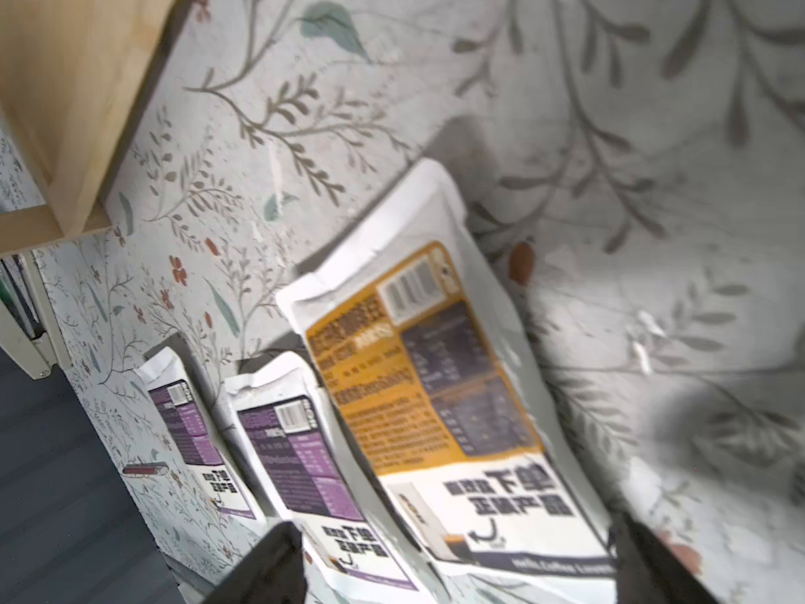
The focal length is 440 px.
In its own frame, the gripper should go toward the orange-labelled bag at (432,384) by 1.0 cm to the left and 1.2 cm up.
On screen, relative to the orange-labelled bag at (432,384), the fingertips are lower.
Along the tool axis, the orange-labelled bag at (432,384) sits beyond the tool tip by 3.8 cm.
